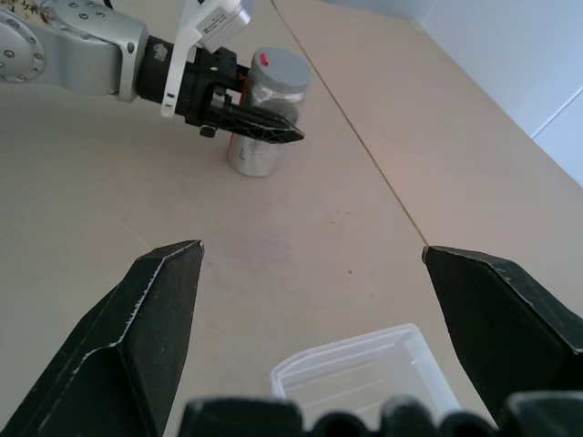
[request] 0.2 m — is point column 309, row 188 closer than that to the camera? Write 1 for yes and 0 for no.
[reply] 0
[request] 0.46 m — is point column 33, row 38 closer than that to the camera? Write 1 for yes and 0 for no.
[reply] 1
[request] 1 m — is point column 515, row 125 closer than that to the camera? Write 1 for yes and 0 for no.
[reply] 1
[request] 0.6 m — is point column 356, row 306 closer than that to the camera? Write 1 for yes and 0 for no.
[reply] 1
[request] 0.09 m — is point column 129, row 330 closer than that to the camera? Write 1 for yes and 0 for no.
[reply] 1
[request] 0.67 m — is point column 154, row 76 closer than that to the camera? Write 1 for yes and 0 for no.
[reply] 1
